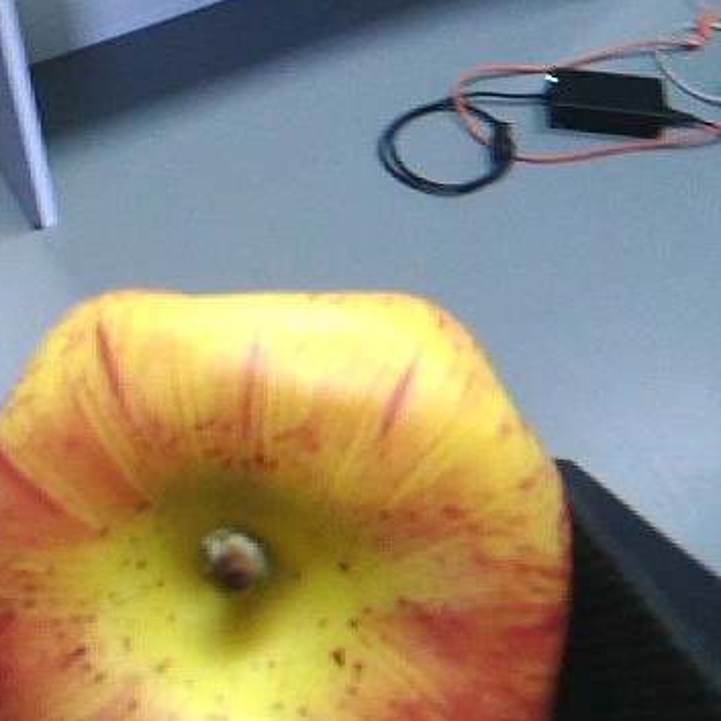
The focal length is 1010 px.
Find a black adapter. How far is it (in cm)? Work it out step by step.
Position in the image: (601, 103)
Endpoints: (543, 96), (675, 111)
Size in the image = √((675 - 543)² + (111 - 96)²) = 133 px
Physical size ≈ 20.3 cm
Distance from the camera = focal length × physical size / size in the image = 1010 × 20.3 / 133 = 154.2 cm
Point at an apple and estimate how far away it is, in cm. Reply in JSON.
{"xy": [252, 558], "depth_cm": 9.7}
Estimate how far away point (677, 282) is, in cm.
141.9
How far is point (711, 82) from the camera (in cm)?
166.5
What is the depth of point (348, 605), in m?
0.094
